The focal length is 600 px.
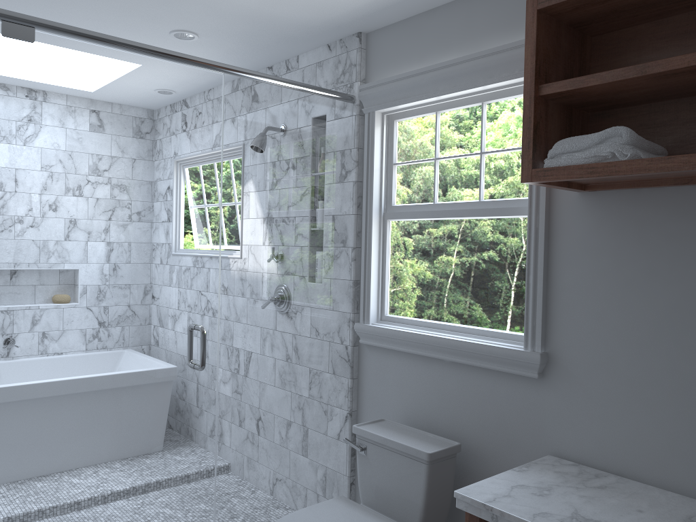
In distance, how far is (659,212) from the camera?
1.91m

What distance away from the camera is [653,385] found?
1920 mm

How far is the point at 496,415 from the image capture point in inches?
93.3

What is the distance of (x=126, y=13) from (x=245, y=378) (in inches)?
137

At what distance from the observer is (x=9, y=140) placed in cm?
616

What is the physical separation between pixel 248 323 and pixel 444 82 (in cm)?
365

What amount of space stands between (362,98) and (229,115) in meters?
4.26

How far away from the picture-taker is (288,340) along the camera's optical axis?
5.55 meters

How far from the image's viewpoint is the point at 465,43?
250 cm

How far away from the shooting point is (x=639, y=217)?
76.9 inches

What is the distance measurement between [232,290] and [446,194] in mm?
10095

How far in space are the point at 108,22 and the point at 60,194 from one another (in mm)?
3797

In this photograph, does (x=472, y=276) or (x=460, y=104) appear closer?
(x=460, y=104)

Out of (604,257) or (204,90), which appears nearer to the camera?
(604,257)

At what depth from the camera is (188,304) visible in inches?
237

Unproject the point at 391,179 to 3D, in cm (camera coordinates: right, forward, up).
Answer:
(21, 292, 39)

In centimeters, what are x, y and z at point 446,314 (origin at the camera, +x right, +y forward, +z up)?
(238, 1449, -128)

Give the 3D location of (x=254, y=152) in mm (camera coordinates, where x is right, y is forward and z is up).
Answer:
(-1018, 6563, 1180)

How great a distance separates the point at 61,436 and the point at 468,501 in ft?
13.0

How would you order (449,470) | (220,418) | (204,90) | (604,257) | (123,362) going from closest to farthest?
(604,257)
(449,470)
(220,418)
(123,362)
(204,90)

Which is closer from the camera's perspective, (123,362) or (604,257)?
(604,257)

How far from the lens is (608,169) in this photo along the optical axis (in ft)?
5.48

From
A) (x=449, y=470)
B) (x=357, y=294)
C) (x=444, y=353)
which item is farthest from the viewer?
(x=357, y=294)
